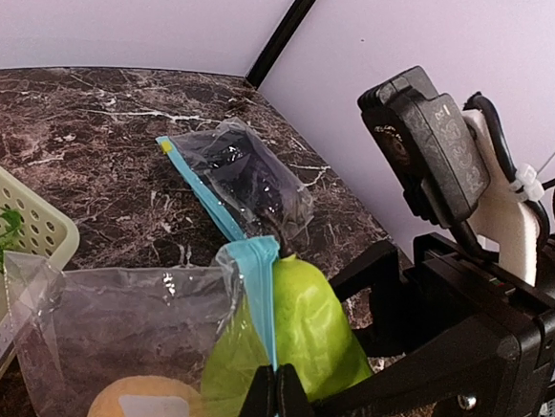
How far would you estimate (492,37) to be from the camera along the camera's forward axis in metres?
0.453

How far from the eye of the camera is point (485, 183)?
0.097 meters

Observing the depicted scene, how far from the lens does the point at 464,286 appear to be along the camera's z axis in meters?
0.105

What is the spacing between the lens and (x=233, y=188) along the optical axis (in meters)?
0.364

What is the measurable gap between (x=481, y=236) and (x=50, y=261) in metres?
0.222

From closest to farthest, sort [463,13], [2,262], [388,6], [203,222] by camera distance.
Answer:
[2,262] < [203,222] < [463,13] < [388,6]

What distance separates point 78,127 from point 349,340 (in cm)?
38.5

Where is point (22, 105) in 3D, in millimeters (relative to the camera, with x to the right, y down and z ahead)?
(-318, -128, 309)

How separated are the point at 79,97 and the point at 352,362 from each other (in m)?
0.453

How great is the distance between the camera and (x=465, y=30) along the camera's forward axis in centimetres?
48.0

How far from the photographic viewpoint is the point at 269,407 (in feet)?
0.227

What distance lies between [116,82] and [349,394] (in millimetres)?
513

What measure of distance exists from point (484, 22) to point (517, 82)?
0.126 metres

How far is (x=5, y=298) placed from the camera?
0.182 m

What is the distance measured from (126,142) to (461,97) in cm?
56.5

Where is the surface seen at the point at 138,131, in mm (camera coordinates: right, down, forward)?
(-184, -102, 400)

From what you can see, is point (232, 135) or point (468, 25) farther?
point (468, 25)

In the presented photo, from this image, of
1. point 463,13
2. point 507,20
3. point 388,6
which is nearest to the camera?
point 507,20

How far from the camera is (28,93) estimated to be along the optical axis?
0.324m

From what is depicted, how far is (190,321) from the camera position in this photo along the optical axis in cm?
20.2

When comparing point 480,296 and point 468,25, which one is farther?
point 468,25

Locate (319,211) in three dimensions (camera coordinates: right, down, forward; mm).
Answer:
(65, 5, 507)

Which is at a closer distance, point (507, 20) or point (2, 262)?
point (2, 262)
